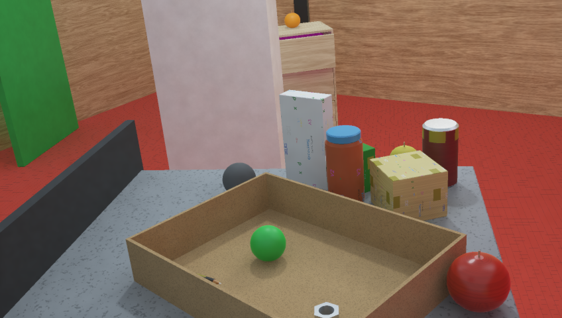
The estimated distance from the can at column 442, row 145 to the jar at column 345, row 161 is 19.1 cm.
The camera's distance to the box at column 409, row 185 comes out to 101.1 cm.
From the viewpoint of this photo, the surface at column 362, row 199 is 111.1 cm away.
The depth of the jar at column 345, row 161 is 106.9 cm.
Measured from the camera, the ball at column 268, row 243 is 92.7 cm away.
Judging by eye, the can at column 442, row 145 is 111.4 cm from the camera.
